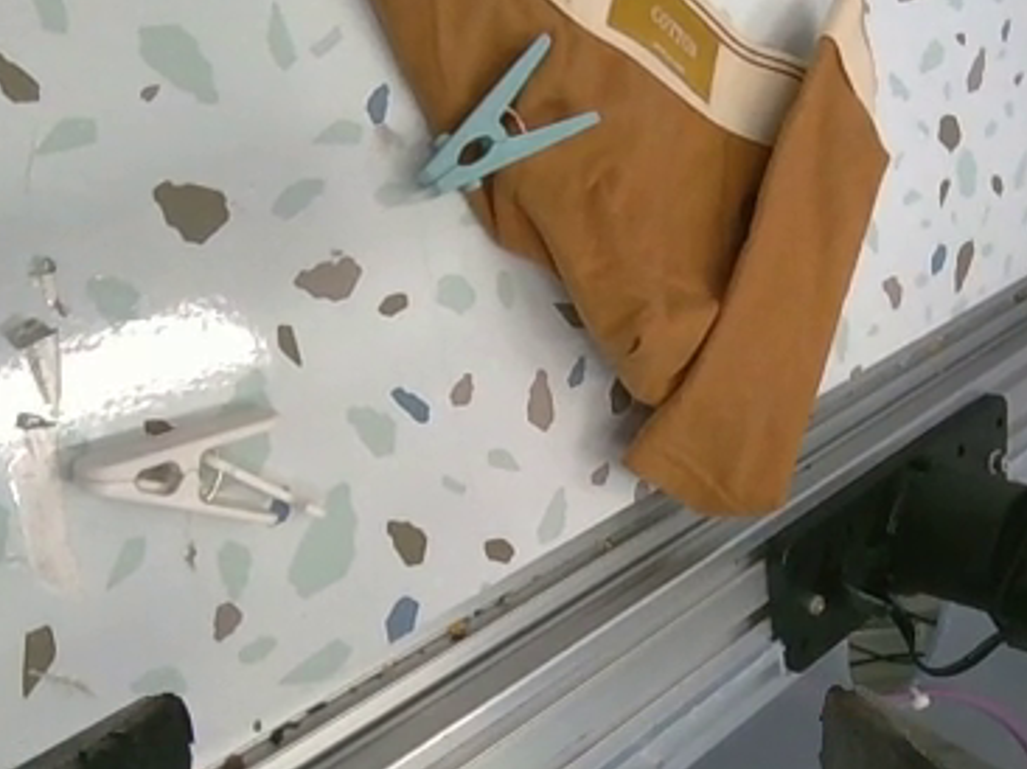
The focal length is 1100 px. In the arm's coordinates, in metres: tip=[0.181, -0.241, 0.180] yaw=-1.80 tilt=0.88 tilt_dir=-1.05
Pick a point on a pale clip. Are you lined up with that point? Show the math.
Pale clip: at (186, 467)
Where the gripper would land if lowered straight down: (68, 477)
Offset right in the image ≈ 0.025 m
Offset up in the image ≈ 0.001 m
Image right, in the arm's axes = (cos(yaw), sin(yaw)) = (cos(-1.80), sin(-1.80)) = (-0.227, -0.974)
Image up, in the arm's axes = (-sin(yaw), cos(yaw)) = (0.974, -0.227)
Move = offset right × image right + offset up × image up = 0.025 × (-0.227, -0.974) + 0.001 × (0.974, -0.227) = (-0.005, -0.025) m
Target = tip + move = (0.181, -0.241) + (-0.005, -0.025) = (0.176, -0.266) m
Length of the move = √((-0.005)² + (-0.025)²) = 0.025 m
Lined up (within 0.02 m)? 0.025 ≥ 0.02, so no
